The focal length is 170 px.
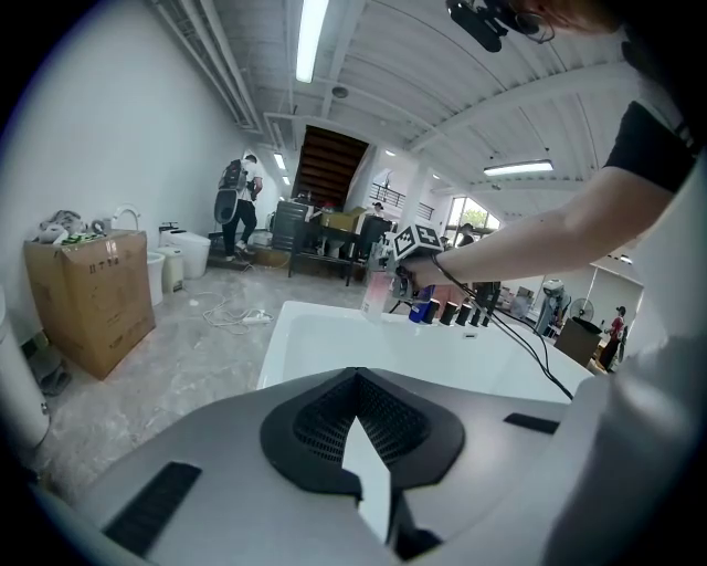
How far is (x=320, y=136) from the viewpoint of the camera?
2733 mm

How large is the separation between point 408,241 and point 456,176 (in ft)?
13.647

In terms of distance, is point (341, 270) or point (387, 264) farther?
point (341, 270)

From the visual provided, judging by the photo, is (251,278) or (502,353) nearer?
(502,353)

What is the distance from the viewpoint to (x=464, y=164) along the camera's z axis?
2.570 meters

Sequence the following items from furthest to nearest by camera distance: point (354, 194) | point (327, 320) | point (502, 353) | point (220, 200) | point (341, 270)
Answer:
1. point (354, 194)
2. point (341, 270)
3. point (220, 200)
4. point (502, 353)
5. point (327, 320)

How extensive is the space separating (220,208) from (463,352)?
2.741 metres

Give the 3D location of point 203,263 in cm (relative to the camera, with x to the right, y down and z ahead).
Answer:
(-180.9, -23.3, 161.3)

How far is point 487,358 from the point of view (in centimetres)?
70.7

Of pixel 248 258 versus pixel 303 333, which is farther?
pixel 248 258

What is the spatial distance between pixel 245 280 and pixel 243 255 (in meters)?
0.759

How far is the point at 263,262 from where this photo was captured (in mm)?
2591

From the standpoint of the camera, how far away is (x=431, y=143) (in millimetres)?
2364

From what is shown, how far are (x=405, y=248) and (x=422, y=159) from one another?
11.807 ft

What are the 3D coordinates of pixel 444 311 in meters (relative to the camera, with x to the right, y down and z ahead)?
(0.364, 0.114, 0.616)

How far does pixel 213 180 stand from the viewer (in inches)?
83.73

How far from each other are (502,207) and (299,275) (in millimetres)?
5438

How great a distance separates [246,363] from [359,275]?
259.7 cm

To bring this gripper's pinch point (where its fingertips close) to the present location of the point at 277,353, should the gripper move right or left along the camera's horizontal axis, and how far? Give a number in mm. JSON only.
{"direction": "left", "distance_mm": 154}

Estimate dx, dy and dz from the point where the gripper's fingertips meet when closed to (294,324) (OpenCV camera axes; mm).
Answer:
(-160, 53, 298)

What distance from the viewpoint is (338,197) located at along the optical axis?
13.981 ft

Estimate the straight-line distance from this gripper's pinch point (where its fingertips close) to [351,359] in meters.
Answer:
0.418

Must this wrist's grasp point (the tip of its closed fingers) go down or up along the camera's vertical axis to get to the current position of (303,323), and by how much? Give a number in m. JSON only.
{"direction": "down", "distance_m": 0.056}

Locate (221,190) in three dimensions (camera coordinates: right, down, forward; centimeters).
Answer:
(-171.8, -120.2, 167.2)

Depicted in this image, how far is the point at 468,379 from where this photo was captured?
680mm

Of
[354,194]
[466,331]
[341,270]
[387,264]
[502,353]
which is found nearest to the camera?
[387,264]

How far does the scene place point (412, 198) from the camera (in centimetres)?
296.9
